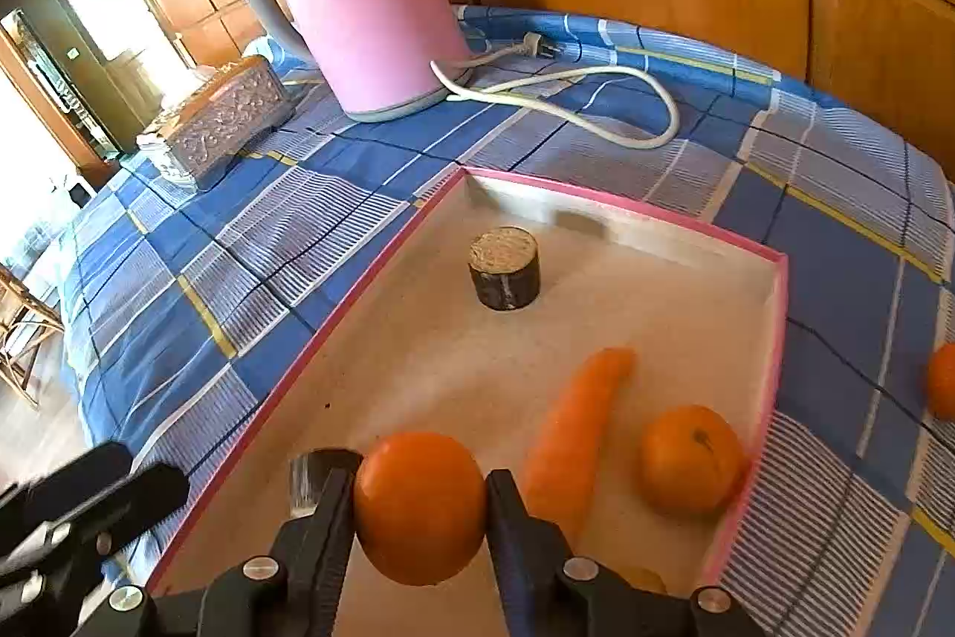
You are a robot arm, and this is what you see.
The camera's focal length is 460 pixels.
Q: How far do you reckon the pink-rimmed tray at 409,352 is from the orange at 418,486?
A: about 13.0 cm
Q: How wide should I open the fingers to get around the orange at 418,486?
A: about 3.1 cm
Q: Tell me the distance from the viewpoint to the pink-rimmed tray.
A: about 22.7 cm
